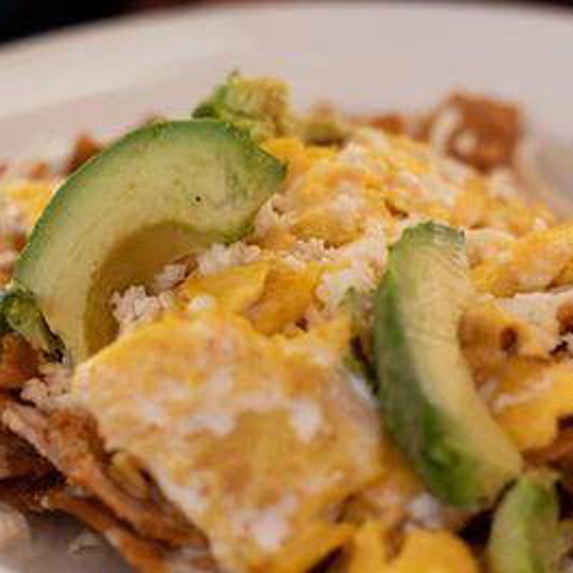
Before the grasp: does the yellow egg @ (242, 435) fit within a 3 centimetres grip aperture? Reply YES or NO.
NO
The yellow egg @ (242, 435) is how far from the camera? A rough figure will do. Reply in plain English.
It's about 40 centimetres away.
